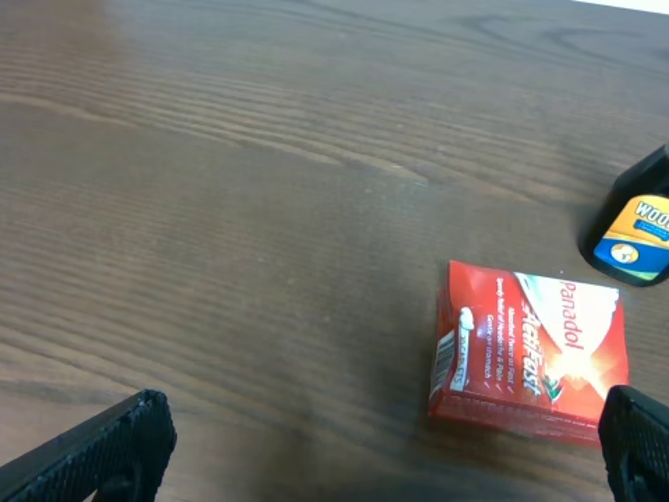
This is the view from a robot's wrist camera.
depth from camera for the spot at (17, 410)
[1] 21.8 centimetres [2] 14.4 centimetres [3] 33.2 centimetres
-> [1]
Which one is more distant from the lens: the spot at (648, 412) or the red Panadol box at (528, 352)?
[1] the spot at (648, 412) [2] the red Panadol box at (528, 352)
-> [2]
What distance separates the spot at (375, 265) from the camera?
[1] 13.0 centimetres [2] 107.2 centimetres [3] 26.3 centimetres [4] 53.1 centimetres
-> [3]
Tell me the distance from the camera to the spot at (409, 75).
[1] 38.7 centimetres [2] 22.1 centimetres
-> [1]
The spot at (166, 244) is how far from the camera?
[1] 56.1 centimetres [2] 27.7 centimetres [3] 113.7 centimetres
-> [2]
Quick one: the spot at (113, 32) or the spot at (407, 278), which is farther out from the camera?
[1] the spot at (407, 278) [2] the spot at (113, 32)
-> [2]
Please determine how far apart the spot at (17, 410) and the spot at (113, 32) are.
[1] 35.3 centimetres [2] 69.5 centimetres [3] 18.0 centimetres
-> [1]
